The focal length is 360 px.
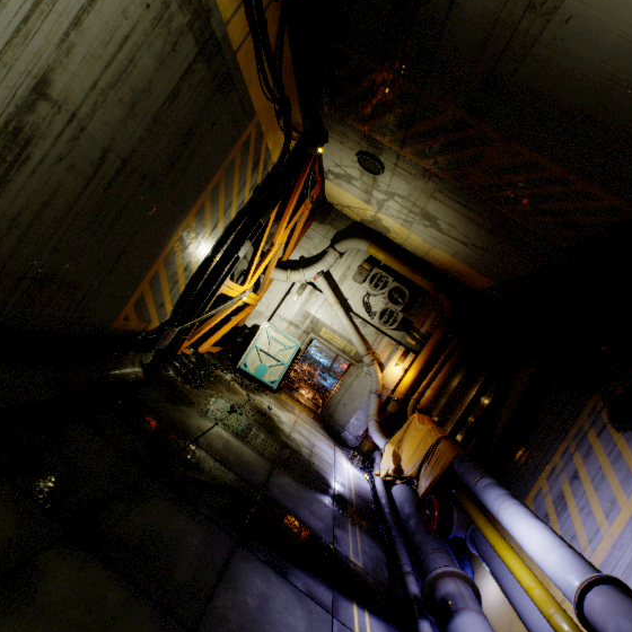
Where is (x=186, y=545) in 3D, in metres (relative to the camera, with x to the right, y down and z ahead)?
(-1.50, 2.65, 4.18)

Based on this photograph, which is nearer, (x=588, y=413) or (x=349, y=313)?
(x=588, y=413)

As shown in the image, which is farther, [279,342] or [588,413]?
[279,342]

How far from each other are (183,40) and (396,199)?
7.33 m

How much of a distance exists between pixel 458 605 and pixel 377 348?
849 cm

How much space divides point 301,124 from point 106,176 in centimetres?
510

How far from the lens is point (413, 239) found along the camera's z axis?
1225 centimetres

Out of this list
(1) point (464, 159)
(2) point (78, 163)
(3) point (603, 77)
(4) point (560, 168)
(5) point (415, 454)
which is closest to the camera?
(2) point (78, 163)

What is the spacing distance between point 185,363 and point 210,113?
6660mm

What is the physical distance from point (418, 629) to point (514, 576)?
5.02ft

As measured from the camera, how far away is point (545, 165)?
5924 mm

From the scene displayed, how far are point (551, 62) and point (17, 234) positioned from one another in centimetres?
633

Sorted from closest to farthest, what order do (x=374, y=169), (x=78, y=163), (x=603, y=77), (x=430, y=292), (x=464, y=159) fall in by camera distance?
(x=78, y=163) → (x=603, y=77) → (x=464, y=159) → (x=374, y=169) → (x=430, y=292)

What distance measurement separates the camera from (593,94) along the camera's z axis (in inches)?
176

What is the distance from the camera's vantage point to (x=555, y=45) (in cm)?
419

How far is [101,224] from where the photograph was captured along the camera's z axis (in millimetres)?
4440

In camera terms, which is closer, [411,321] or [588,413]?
[588,413]

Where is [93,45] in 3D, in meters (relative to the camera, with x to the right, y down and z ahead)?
(-2.00, -2.43, 3.12)

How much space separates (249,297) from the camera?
13.0 metres

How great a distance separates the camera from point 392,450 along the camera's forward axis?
1104cm

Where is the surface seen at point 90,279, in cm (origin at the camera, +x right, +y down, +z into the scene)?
(-312, -52, 487)

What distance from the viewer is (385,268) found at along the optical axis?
547 inches

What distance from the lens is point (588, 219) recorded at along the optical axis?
6.49m
